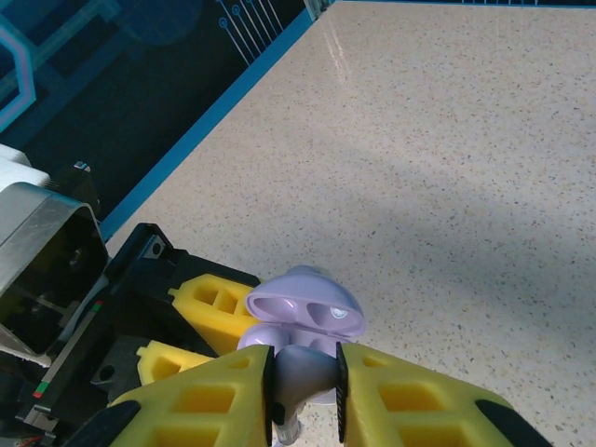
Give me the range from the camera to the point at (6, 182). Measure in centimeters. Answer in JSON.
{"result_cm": 12.2}
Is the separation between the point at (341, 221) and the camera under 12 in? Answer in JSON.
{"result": false}
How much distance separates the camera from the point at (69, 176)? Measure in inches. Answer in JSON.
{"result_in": 5.0}
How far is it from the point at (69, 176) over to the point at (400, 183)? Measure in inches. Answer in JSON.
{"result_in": 14.7}
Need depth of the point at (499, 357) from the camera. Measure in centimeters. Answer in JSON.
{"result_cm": 30.6}
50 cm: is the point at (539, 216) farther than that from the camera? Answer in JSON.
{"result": false}
